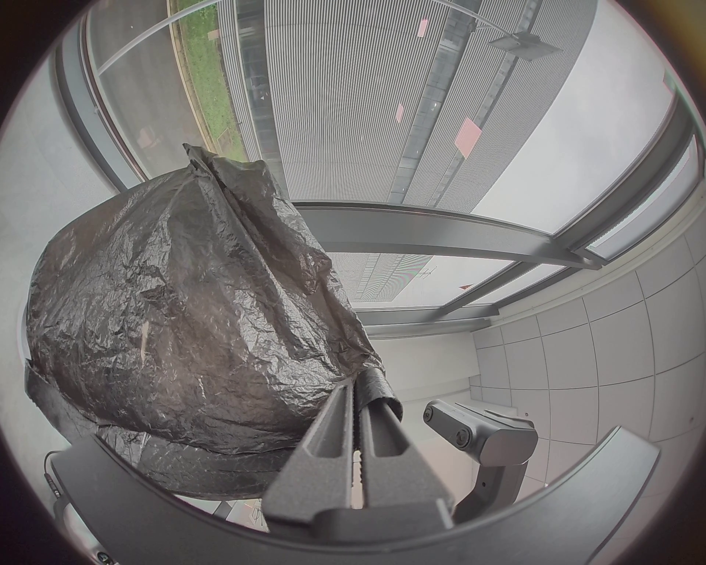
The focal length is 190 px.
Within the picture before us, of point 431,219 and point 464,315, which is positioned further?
point 464,315

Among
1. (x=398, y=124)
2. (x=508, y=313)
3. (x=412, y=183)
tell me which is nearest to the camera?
(x=398, y=124)

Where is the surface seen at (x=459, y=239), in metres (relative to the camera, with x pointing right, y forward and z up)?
(0.402, 0.651, 0.166)

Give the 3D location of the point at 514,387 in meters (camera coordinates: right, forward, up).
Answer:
(2.145, 1.855, -1.377)

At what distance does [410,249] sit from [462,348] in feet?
9.063

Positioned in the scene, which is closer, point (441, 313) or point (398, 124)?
point (398, 124)

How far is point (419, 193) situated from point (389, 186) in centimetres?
11.7

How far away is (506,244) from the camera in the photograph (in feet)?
2.243

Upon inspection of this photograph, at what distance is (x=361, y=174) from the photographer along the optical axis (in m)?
0.543

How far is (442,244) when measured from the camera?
63.2 centimetres

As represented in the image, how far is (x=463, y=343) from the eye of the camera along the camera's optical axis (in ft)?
8.798

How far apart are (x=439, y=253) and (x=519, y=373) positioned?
249.6cm

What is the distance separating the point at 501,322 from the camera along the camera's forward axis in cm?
219.3

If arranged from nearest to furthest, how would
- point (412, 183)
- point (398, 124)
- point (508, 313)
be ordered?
point (398, 124) < point (412, 183) < point (508, 313)

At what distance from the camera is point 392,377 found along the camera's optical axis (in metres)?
2.462

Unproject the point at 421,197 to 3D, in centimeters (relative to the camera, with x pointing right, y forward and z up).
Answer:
(25.0, 63.4, 31.2)

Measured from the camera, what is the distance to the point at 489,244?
0.666 m

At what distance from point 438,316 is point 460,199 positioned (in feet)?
5.925

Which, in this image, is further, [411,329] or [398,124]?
[411,329]

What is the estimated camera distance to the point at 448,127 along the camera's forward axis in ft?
1.291

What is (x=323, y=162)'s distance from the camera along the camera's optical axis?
1.622ft

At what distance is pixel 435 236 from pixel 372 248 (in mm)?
235

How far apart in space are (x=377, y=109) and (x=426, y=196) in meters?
0.360
